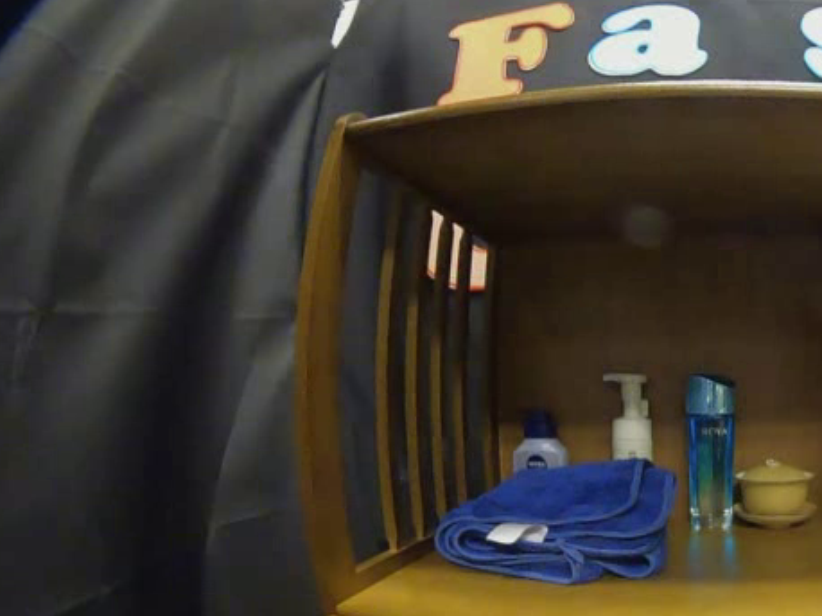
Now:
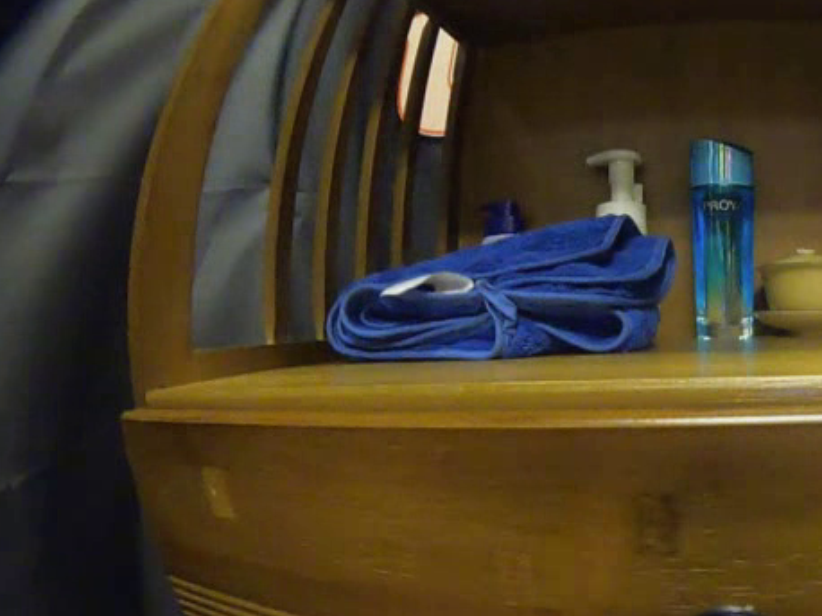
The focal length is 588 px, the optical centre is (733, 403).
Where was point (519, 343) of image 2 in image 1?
[586, 576]
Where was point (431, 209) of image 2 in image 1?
[478, 403]
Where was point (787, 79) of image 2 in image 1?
[764, 300]
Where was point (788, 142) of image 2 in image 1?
[765, 361]
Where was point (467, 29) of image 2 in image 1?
[494, 233]
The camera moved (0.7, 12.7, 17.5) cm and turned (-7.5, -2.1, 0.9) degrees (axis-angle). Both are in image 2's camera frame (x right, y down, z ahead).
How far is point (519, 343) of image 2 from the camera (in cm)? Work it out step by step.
Match in image 1: (586, 576)
Lens distortion: too large to triangulate
Estimated depth ~ 26.6 cm
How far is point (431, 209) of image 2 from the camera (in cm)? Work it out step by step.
Match in image 1: (478, 403)
Lens distortion: too large to triangulate
Estimated depth ~ 45.8 cm
